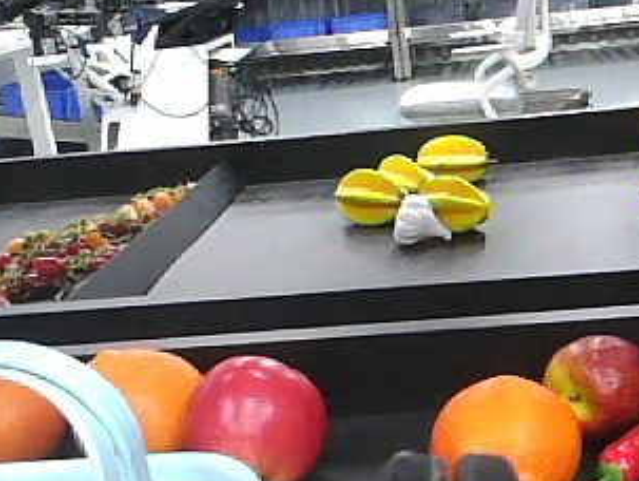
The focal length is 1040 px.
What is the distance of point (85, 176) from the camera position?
1.651 m

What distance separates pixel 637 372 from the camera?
693 mm

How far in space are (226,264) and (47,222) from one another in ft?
1.365

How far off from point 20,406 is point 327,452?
0.221m

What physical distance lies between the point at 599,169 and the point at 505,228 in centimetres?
28.4

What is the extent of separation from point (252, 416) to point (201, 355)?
14.9cm

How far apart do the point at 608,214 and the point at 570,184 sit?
0.165 metres

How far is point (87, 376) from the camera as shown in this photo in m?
0.331

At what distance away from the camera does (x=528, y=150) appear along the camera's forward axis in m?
1.516

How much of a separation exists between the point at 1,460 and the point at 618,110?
1.013 metres

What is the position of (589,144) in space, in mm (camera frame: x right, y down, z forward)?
(393, -141, 1497)

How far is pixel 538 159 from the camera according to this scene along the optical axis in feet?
4.978

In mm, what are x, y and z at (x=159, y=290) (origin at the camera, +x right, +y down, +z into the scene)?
(-174, 55, 1192)

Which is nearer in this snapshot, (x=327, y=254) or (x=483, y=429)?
(x=483, y=429)

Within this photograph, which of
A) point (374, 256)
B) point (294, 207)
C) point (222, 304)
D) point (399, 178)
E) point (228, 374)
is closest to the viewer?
point (228, 374)

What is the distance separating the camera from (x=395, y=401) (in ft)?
2.656

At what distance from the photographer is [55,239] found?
1.352 metres

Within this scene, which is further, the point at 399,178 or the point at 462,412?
the point at 399,178

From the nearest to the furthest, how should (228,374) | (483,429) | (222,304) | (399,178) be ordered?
(483,429) → (228,374) → (222,304) → (399,178)

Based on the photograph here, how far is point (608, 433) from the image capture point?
692 mm

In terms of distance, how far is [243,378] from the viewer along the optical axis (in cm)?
69.8

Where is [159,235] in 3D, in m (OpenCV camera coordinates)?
(-0.188, -0.006, 1.293)
